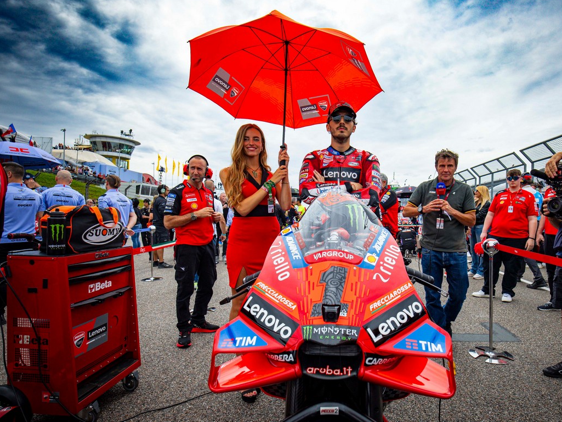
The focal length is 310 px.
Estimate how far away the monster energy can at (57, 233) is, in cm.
210.9
